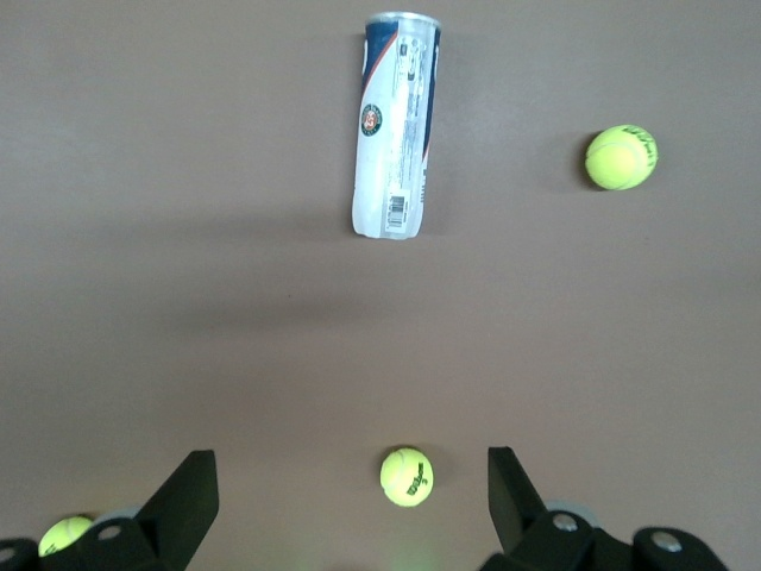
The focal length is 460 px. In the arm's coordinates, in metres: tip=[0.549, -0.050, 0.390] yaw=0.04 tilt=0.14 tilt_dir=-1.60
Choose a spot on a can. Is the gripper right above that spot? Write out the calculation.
Can: at (400, 66)
Going straight down, the gripper lands at: (373, 254)
Error right in the picture ≈ 0.028 m
Error up in the picture ≈ 0.191 m
Picture right, in the arm's axes = (cos(yaw), sin(yaw)) = (cos(0.04), sin(0.04)) = (0.999, 0.040)
Picture up, in the arm's axes = (-sin(yaw), cos(yaw)) = (-0.040, 0.999)
Move = error right × picture right + error up × picture up = 0.028 × (0.999, 0.040) + 0.191 × (-0.040, 0.999) = (0.020, 0.192) m
Goal = tip + move = (0.549, -0.050) + (0.020, 0.192) = (0.569, 0.142) m
Length of the move = √(0.020² + 0.192²) = 0.193 m
Lined up (within 0.02 m)? 0.193 ≥ 0.02, so no
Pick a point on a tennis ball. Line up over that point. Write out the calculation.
Tennis ball: at (622, 155)
Going straight down, the gripper lands at: (373, 254)
Error right in the picture ≈ 0.257 m
Error up in the picture ≈ 0.112 m
Picture right, in the arm's axes = (cos(yaw), sin(yaw)) = (cos(0.04), sin(0.04)) = (0.999, 0.040)
Picture up, in the arm's axes = (-sin(yaw), cos(yaw)) = (-0.040, 0.999)
Move = error right × picture right + error up × picture up = 0.257 × (0.999, 0.040) + 0.112 × (-0.040, 0.999) = (0.252, 0.122) m
Goal = tip + move = (0.549, -0.050) + (0.252, 0.122) = (0.801, 0.072) m
Length of the move = √(0.252² + 0.122²) = 0.280 m
Lined up to begin with (within 0.02 m)? 0.280 ≥ 0.02, so no
